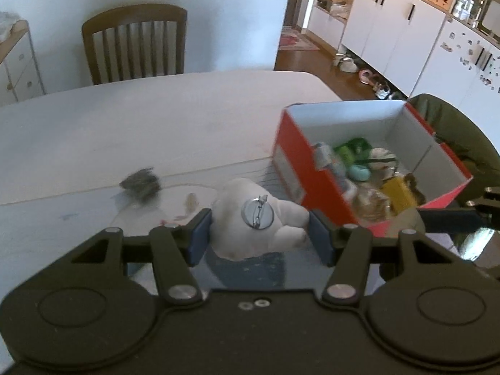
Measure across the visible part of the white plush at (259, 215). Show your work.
True size ≈ 4.0 cm
Opposite edges: (257, 256), (261, 187)
Size in pixels = sqrt((261 - 257)^2 + (256 - 187)^2) = 69 px
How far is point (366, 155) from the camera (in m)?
0.45
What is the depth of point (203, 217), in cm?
13.2
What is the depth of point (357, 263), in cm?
7.5
